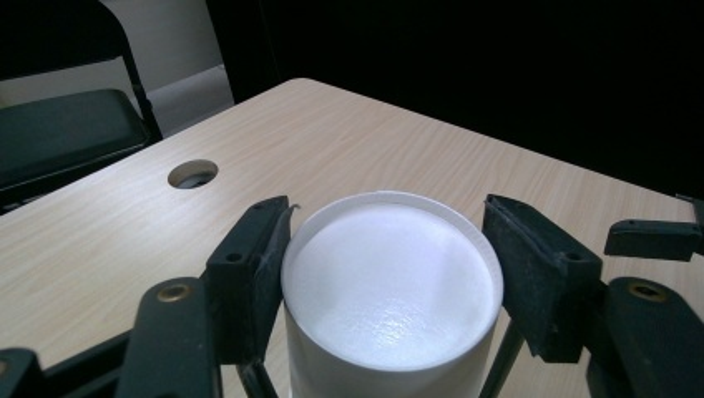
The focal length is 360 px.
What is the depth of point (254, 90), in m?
1.42
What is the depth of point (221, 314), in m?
0.07
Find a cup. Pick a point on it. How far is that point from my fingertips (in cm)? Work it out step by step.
Where the fingertips would meet: at (383, 223), depth ≈ 11.4 cm
Cup: at (392, 282), depth ≈ 7.6 cm
Ahead = object depth − fingertip depth = 7.6 − 11.4 = -3.8 cm
Right of the fingertips ≈ -0.1 cm
Down from the fingertips ≈ 1.0 cm
Total distance = √(ahead² + right² + down²) = √((-3.8)² + (-0.1)² + 1.0²) = 3.9 cm
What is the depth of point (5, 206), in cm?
76.4
